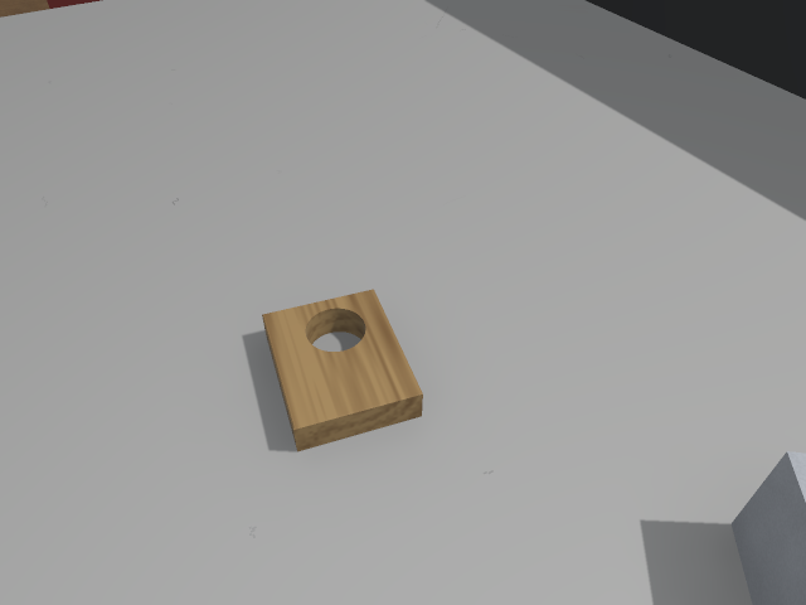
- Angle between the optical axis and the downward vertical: 46°
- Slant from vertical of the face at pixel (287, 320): 90°
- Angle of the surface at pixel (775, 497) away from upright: 0°
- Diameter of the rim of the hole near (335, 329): 2.4 centimeters
